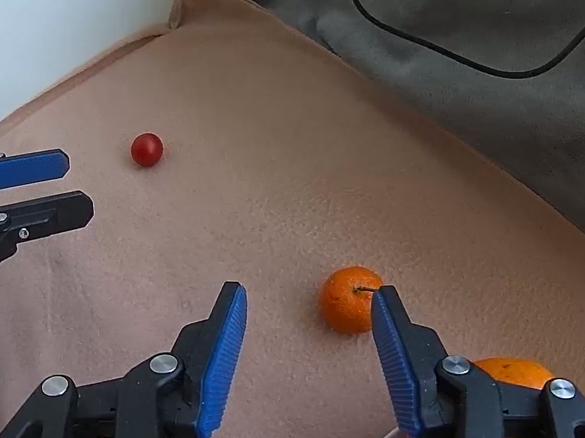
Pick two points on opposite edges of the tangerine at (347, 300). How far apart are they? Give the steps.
Real span ≈ 3.8 cm
Endpoints: (339, 333), (357, 265)
Span in the image = √((357 - 339)² + (333 - 265)²) = 70 px
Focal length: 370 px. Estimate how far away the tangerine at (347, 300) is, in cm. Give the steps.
Depth = focal length · real span / span in the image = 370 · 3.8 / 70 = 20.1 cm
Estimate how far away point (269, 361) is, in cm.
19.1
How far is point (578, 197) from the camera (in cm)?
20.3
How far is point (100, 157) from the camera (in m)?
0.27
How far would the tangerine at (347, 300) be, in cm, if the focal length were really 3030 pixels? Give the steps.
Depth = focal length · real span / span in the image = 3030 · 3.8 / 70 = 164.5 cm
